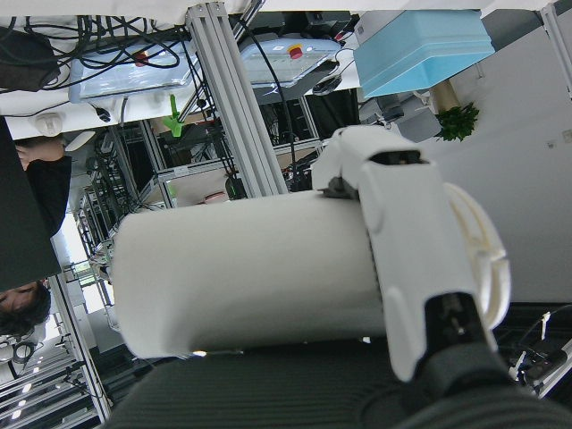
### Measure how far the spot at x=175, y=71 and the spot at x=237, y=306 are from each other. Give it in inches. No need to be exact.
They're about 37 in apart.

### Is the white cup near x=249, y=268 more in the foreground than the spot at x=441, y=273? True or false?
false

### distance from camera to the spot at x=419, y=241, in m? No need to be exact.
The spot at x=419, y=241 sits about 0.10 m away.

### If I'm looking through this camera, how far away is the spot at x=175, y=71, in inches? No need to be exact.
It's roughly 37 in from the lens.

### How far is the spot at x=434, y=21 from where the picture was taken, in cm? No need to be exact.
Roughly 91 cm.

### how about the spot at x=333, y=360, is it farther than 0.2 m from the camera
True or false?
false

